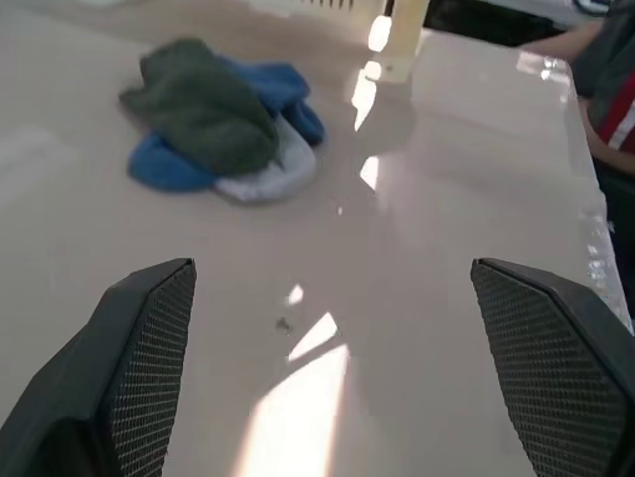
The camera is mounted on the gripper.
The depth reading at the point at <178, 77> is 0.345 metres.
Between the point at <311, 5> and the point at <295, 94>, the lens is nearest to the point at <295, 94>.
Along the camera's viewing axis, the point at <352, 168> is 0.354 metres out.
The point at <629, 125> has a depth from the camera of 0.726 metres.
